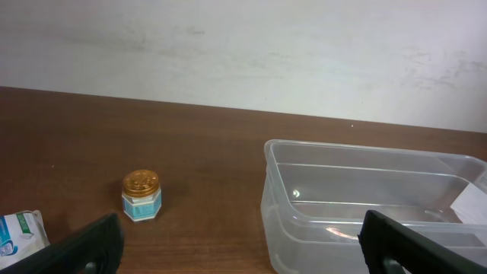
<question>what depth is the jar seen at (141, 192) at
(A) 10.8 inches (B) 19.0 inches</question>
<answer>(A)</answer>
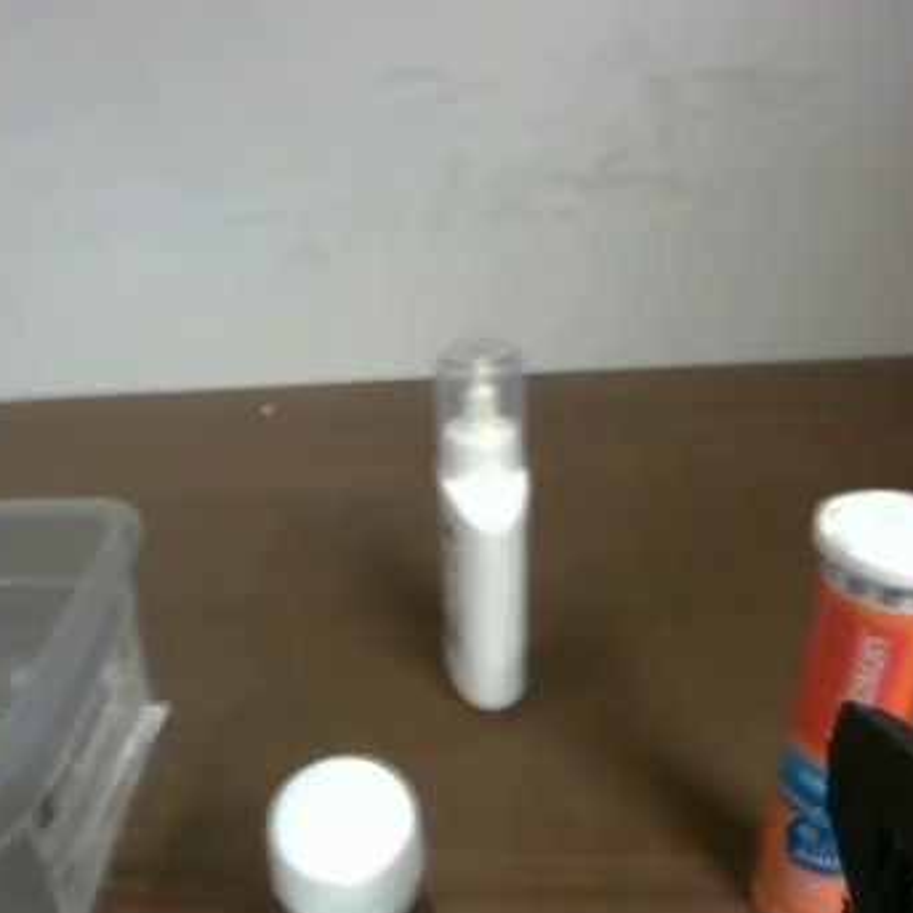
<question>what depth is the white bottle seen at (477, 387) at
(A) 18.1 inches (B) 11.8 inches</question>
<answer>(B)</answer>
